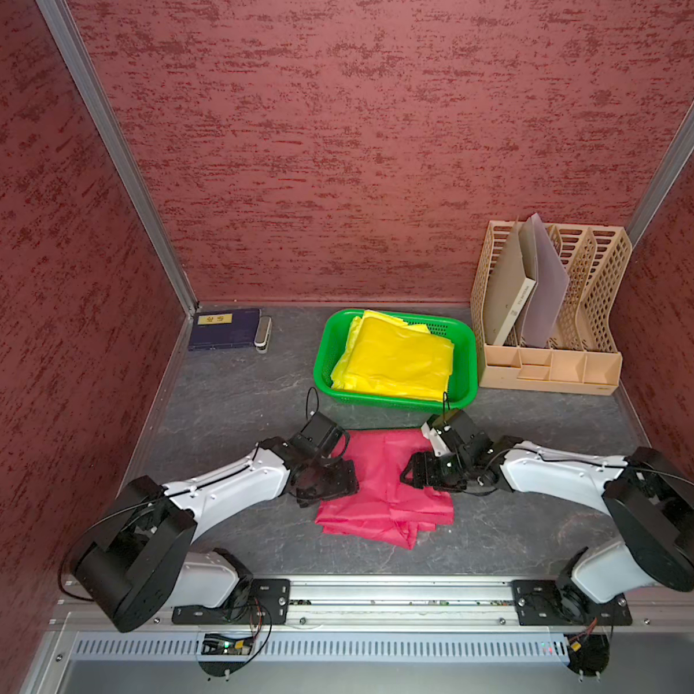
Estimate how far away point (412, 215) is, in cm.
103.5
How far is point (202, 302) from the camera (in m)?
1.256
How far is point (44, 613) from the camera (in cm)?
71.9
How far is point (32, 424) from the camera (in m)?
0.691
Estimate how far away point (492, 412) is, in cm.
101.5
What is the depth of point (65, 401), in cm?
76.4
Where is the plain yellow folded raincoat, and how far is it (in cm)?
(384, 354), 102.0 cm
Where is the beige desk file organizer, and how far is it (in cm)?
(584, 357), 101.0 cm
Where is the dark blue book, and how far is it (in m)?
(225, 328), 1.153 m
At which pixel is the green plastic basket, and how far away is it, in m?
(451, 325), 1.065 m
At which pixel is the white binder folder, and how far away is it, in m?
(504, 307), 0.967 m
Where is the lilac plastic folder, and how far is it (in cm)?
(551, 284), 95.0 cm
